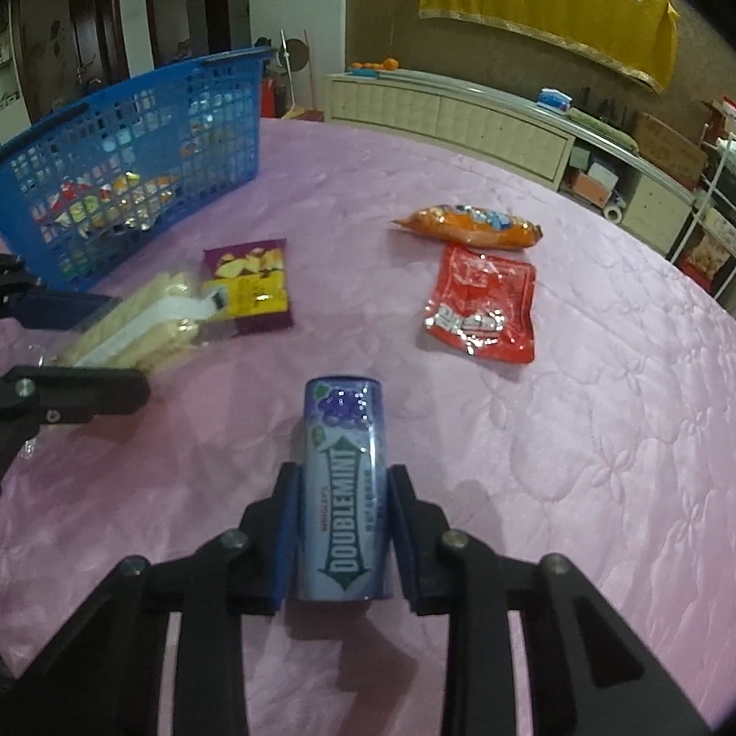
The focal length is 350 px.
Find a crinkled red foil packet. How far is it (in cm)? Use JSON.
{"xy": [483, 306], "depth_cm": 17.0}
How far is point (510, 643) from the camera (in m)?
0.042
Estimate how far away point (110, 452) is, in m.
0.129
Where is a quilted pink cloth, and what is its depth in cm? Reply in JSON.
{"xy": [597, 397], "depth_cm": 14.8}
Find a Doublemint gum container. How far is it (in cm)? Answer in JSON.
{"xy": [345, 487], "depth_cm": 10.2}
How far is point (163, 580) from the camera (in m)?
0.062
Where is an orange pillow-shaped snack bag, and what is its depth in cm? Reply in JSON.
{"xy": [472, 224], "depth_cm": 19.5}
